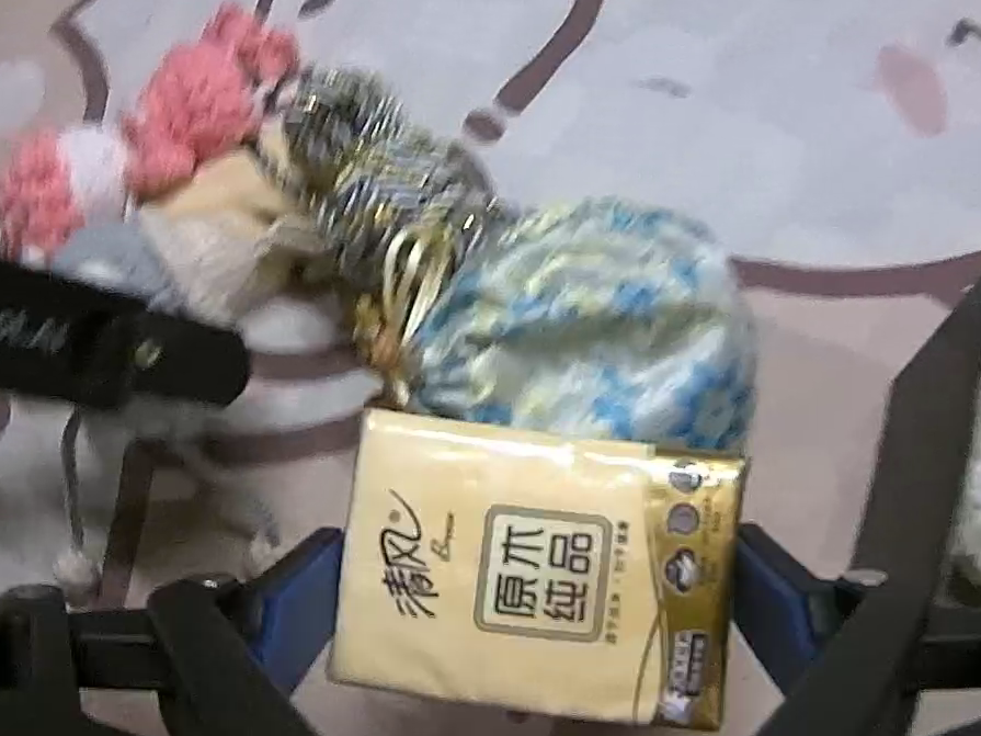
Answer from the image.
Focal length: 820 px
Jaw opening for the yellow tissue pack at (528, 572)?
0.065 meters

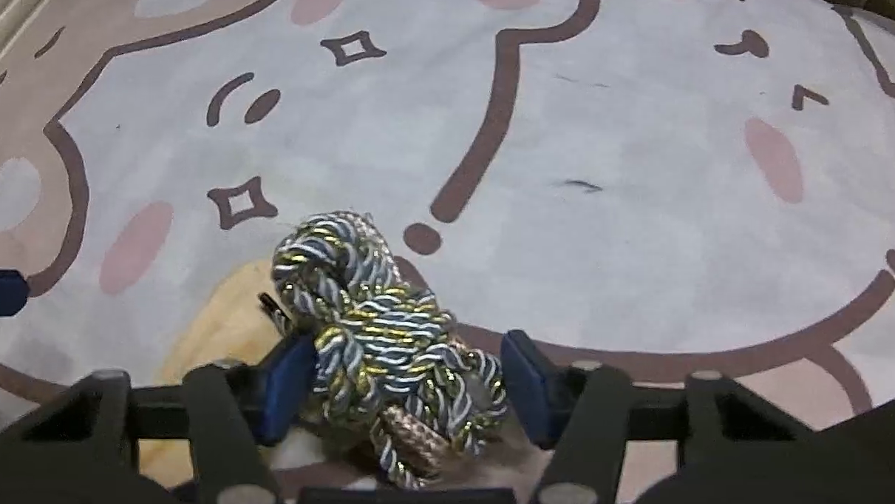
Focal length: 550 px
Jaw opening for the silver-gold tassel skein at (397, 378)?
0.040 meters

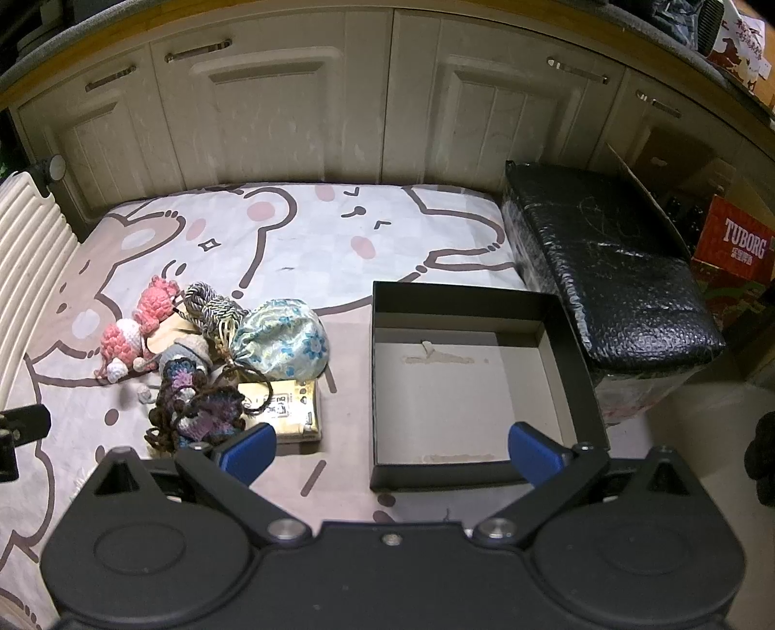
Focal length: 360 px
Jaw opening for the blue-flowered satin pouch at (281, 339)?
0.094 meters

